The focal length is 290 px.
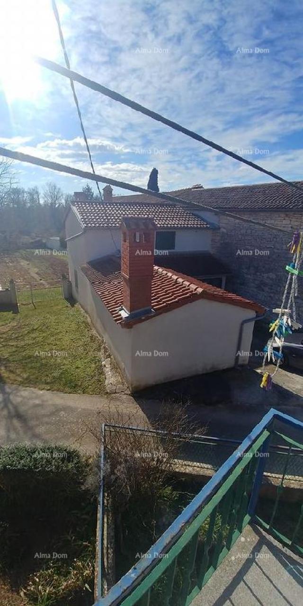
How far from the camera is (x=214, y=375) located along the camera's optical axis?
8.89 metres

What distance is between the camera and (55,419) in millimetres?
7258

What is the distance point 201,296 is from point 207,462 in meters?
4.01

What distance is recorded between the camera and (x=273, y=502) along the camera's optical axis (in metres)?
4.82

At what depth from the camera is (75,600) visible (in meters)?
3.90

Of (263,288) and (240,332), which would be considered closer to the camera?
(240,332)

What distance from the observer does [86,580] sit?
160 inches

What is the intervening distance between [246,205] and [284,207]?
2454 millimetres

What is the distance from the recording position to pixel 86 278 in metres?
12.4

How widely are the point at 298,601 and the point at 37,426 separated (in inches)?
237

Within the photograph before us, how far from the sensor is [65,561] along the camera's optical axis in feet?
14.3

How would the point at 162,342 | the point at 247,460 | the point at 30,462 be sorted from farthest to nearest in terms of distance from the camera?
the point at 162,342 > the point at 30,462 > the point at 247,460

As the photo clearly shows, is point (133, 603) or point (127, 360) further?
point (127, 360)

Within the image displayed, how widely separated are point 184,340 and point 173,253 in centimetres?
788

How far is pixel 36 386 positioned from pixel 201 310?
5.36 m

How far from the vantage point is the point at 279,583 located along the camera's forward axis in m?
2.72

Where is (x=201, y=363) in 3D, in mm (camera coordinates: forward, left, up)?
(8836, -1514, -1826)

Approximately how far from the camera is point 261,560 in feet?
9.39

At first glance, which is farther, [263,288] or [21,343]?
[263,288]

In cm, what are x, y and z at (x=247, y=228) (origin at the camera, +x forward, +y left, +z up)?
(1448, -472, 365)

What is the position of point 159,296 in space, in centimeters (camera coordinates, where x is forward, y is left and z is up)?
(827, -23, 19)

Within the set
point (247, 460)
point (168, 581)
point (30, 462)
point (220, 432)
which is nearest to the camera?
point (168, 581)

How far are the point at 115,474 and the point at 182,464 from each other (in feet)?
4.37
